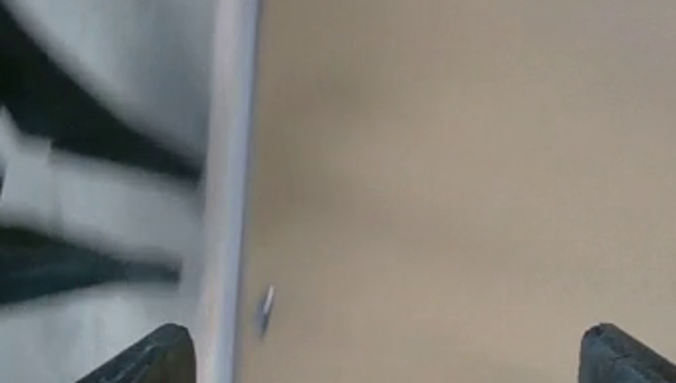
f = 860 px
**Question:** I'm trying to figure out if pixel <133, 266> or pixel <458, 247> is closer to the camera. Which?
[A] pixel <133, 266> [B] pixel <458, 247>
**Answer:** B

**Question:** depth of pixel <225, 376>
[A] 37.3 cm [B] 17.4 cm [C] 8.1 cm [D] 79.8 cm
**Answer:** A

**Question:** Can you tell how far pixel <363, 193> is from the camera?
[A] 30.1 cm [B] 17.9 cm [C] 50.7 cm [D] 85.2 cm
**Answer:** A

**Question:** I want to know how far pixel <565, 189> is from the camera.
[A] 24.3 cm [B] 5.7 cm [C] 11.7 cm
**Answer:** A

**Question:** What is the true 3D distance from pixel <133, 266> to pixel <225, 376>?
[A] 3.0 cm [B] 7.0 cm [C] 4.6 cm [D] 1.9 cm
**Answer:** B

